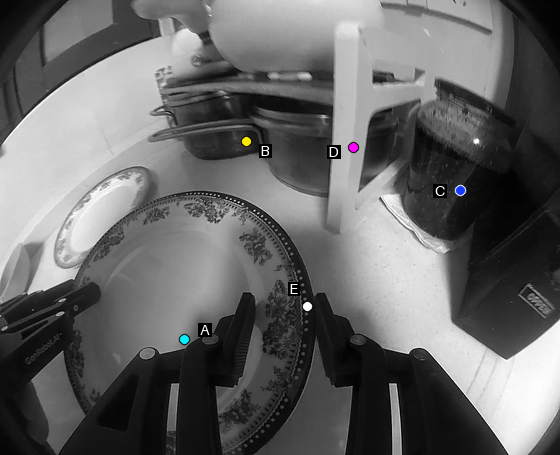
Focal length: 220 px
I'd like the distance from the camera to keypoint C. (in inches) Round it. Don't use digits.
Five inches
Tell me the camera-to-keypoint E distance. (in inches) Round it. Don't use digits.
Four inches
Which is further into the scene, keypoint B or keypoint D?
Keypoint B
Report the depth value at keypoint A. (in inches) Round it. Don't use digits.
Five inches
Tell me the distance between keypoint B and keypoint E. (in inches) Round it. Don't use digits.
Ten inches
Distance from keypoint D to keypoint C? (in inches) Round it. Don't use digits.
Four inches
